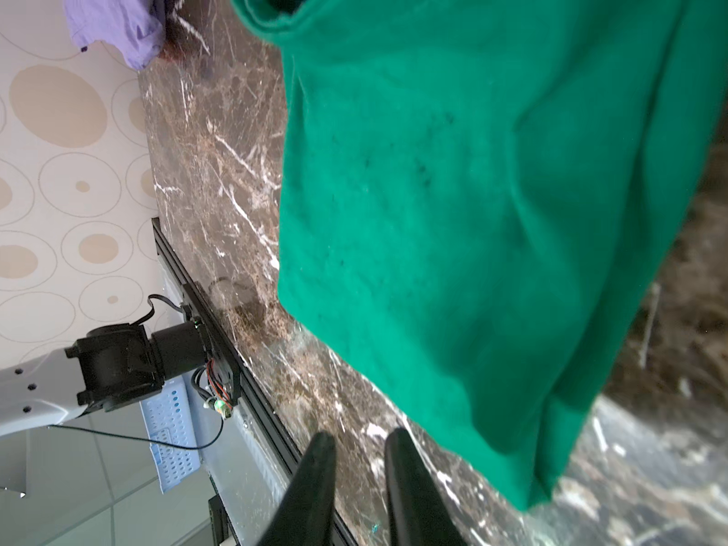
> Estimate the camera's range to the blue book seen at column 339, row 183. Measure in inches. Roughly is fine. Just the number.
not found
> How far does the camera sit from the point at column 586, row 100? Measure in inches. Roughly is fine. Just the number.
3
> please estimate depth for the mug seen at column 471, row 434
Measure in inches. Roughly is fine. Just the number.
not visible
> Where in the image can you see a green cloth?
column 491, row 236
